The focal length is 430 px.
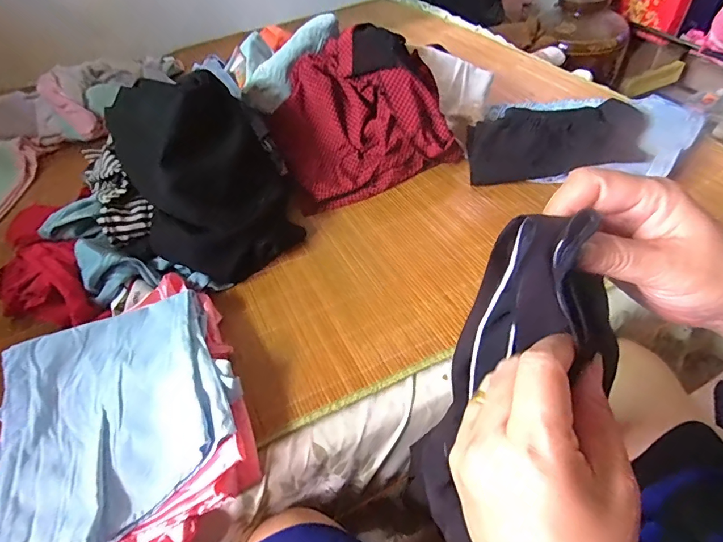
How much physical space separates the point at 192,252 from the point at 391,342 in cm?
32.0

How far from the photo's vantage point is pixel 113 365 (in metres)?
0.525

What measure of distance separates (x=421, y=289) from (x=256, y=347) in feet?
0.777

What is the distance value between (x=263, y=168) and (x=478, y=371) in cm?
59.2

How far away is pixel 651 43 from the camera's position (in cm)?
169.9

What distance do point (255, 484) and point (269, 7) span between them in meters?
1.777

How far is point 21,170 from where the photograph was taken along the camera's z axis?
94.7 centimetres

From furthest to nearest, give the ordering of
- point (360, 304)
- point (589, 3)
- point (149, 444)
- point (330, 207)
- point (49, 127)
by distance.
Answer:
point (589, 3) > point (49, 127) > point (330, 207) > point (360, 304) > point (149, 444)

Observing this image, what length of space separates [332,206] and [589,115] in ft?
1.598

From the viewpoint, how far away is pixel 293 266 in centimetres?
66.9

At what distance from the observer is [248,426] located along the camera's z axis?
487 mm

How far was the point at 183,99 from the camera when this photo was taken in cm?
64.9

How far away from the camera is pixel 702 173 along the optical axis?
28.48 inches

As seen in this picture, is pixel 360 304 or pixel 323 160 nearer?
pixel 360 304

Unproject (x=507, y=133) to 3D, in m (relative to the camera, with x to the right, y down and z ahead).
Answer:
(0.262, -0.246, 0.770)

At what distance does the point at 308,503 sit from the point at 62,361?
34.7cm

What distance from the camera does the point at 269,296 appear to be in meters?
0.625

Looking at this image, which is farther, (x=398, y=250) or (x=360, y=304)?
(x=398, y=250)

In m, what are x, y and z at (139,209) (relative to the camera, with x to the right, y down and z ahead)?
(-0.339, -0.094, 0.657)

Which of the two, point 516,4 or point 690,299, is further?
point 516,4

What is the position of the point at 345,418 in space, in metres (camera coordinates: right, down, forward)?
(-0.019, 0.169, 0.492)

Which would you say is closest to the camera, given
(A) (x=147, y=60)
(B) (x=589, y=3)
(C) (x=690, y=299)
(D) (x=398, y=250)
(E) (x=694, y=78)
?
(C) (x=690, y=299)

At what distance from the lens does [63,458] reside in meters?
0.455
